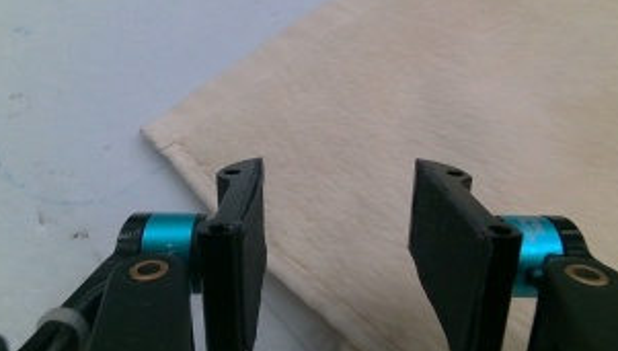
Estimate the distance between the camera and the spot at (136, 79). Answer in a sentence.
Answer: The camera is separated from the spot at (136, 79) by 6.7 inches.
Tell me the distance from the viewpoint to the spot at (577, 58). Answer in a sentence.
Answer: The distance from the camera to the spot at (577, 58) is 7.5 inches.
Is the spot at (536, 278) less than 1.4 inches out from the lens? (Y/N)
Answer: N
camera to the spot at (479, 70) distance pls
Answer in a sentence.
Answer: The estimated depth of the spot at (479, 70) from the camera is 7.3 inches.
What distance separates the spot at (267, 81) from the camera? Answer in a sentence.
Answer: The camera's distance to the spot at (267, 81) comes out to 6.9 inches.
